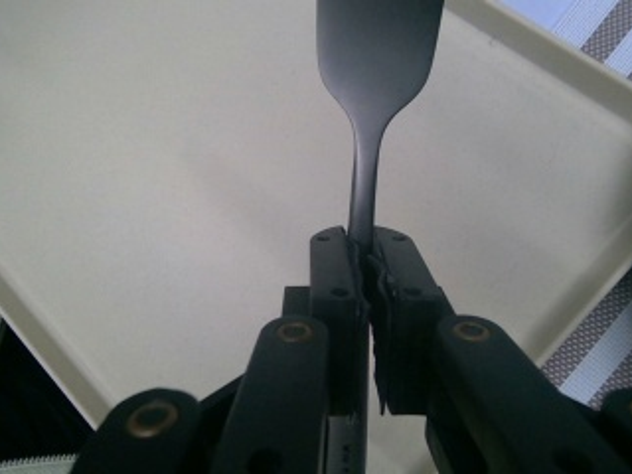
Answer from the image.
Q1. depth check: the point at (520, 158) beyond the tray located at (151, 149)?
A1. no

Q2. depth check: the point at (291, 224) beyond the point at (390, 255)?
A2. yes

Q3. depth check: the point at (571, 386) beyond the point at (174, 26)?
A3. no

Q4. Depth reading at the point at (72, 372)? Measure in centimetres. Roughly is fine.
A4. approx. 22 cm

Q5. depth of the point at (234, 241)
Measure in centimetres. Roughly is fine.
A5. approx. 21 cm

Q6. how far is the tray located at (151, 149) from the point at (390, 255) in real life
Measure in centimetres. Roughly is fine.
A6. approx. 18 cm

